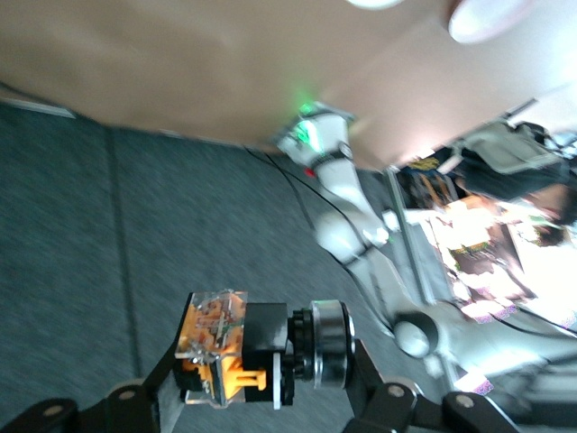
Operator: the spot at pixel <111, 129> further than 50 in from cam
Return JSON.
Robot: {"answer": false}
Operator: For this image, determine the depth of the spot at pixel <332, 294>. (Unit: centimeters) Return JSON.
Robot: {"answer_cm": 120.8}
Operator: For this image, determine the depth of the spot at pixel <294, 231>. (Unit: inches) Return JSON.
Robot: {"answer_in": 46.4}
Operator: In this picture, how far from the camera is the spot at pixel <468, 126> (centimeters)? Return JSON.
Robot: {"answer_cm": 135.0}
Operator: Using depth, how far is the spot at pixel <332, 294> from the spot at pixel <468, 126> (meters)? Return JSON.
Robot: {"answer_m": 0.839}
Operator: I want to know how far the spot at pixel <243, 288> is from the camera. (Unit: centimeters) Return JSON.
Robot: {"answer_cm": 96.2}
